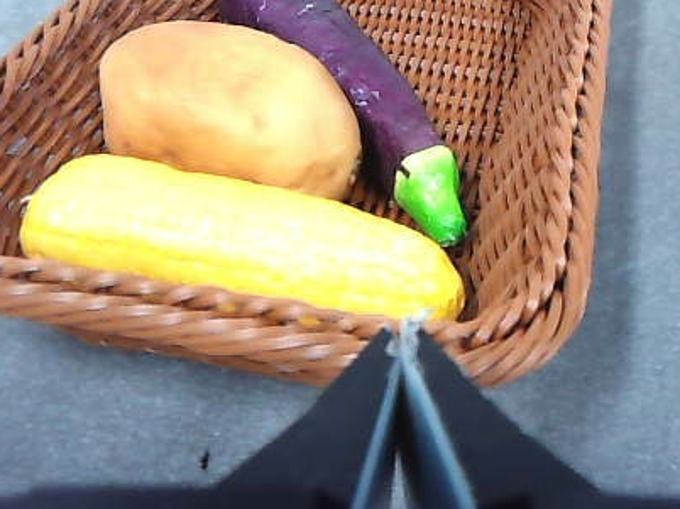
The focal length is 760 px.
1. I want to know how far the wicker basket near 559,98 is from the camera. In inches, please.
8.8 inches
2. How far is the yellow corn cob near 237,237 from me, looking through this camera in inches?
8.5 inches
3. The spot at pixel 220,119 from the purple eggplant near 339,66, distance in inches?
2.3 inches
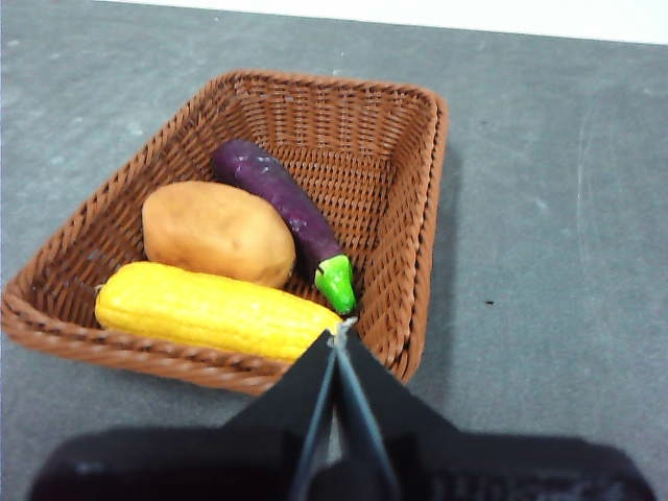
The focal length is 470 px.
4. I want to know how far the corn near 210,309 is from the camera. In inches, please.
8.9 inches
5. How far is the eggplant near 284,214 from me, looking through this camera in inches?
11.3 inches
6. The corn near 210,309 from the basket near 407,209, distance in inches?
5.2 inches
